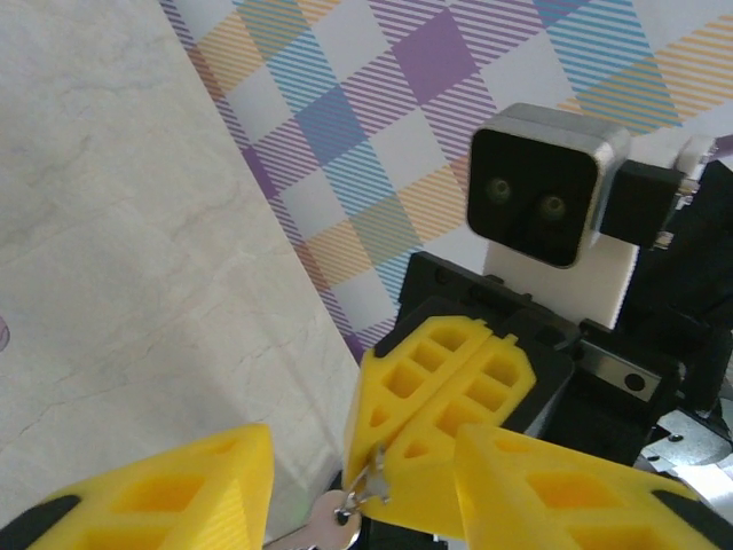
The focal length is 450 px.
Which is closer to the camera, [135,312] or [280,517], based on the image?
[135,312]

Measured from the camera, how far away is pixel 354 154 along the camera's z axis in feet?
2.211

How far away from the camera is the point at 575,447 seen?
154 mm

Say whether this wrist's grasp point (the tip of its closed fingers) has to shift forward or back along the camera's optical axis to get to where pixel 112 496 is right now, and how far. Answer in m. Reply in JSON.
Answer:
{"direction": "back", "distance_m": 0.030}

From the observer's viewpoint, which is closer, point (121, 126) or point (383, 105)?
point (121, 126)

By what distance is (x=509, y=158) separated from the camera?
0.458ft

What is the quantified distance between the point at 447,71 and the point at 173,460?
62.3 cm

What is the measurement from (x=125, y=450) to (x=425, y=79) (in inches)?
21.82

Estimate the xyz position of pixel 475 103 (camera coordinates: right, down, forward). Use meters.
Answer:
(0.155, -0.231, 0.598)

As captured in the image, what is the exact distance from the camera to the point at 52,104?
425mm

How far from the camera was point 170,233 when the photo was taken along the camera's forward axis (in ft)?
1.599

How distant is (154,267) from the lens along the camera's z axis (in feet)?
1.483

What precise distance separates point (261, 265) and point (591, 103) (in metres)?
0.467

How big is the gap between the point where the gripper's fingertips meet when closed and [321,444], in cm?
50.3

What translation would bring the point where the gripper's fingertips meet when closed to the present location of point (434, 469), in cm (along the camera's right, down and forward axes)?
(1.7, 1.2, 1.6)

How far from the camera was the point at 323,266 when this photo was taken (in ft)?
2.453

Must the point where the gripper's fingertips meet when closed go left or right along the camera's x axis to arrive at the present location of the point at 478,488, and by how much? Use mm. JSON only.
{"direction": "right", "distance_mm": 19}

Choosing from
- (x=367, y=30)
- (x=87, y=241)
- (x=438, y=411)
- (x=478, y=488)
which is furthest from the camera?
(x=367, y=30)

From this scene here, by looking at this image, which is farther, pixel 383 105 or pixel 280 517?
pixel 383 105

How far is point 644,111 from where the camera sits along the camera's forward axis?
21.25 inches

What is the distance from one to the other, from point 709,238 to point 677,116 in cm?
46.3

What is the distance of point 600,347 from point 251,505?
0.126 m

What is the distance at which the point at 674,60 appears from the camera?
51.5 centimetres

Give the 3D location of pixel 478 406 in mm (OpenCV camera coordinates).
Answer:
(32, 35, 123)

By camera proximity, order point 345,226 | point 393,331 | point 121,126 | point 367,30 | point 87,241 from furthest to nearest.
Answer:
point 345,226
point 367,30
point 121,126
point 87,241
point 393,331

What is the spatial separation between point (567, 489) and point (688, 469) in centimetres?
22.4

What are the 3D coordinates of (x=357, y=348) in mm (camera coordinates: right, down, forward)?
(-4, 124, 775)
